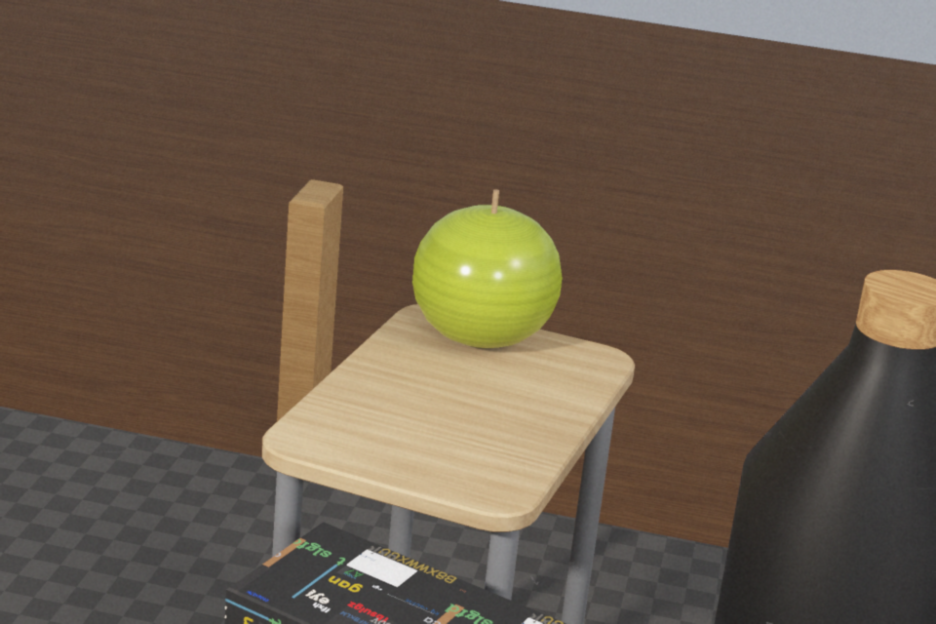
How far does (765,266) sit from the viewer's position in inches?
127.86

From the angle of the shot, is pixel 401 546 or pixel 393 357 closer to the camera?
pixel 393 357

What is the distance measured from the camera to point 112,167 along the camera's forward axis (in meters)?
3.400

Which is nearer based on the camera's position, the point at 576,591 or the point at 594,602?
the point at 576,591

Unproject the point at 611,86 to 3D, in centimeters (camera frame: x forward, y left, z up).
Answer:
(422.3, -35.0, 55.0)

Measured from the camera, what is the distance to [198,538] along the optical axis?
977 mm

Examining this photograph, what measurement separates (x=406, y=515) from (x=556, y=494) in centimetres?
159.5

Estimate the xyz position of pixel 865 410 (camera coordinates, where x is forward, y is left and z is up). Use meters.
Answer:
(0.587, -0.135, -0.034)

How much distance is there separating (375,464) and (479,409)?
66mm

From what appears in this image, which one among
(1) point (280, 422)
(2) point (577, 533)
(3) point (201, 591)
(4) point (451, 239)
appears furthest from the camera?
(3) point (201, 591)

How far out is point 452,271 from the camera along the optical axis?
0.729 meters

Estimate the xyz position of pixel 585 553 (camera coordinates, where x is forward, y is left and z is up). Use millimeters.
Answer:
(795, -54, -111)

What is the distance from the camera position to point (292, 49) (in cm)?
425.4

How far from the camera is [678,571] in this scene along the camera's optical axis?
0.992 m

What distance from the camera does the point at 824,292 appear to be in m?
3.162

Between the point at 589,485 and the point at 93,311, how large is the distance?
2124 millimetres

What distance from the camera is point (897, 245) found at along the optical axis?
3416mm

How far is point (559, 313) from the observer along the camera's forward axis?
2.964 meters

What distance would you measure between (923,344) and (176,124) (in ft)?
10.515

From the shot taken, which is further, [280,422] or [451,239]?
[451,239]

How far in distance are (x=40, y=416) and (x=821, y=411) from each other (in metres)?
0.626

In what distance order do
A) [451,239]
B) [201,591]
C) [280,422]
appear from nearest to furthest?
[280,422], [451,239], [201,591]

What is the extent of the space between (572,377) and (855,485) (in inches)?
7.16
